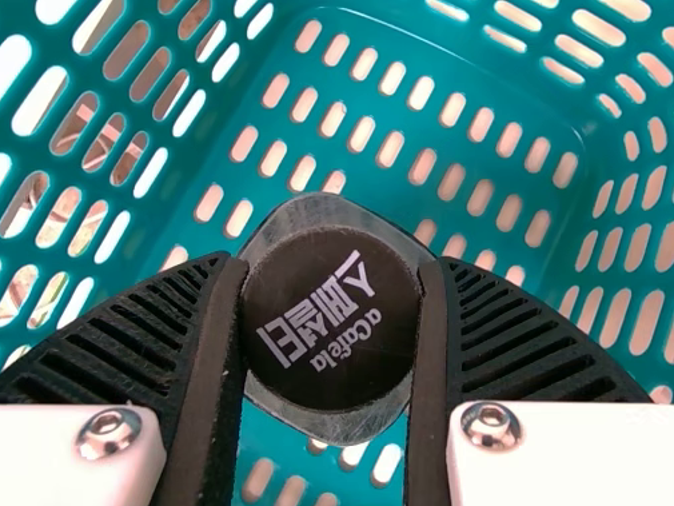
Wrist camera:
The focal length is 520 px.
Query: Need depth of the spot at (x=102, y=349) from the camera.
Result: ~0.091 m
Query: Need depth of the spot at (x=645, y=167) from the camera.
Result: ~0.231 m
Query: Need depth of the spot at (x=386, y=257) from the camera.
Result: ~0.107 m
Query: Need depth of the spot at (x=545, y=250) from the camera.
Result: ~0.276 m
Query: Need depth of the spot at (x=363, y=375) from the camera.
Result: ~0.109 m
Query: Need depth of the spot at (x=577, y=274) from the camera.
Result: ~0.245 m
